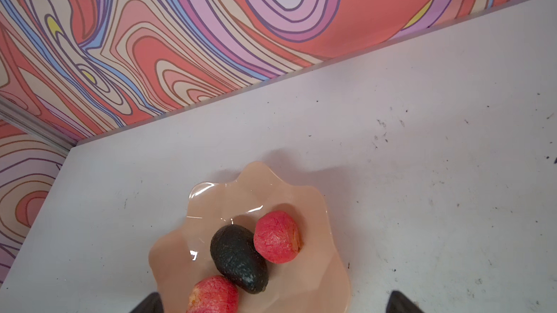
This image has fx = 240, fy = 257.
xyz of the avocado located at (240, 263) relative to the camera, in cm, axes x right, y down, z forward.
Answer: (-3.7, 10.5, 27.9)
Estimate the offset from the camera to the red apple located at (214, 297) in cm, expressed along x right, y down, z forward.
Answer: (-6.3, 13.4, 26.4)
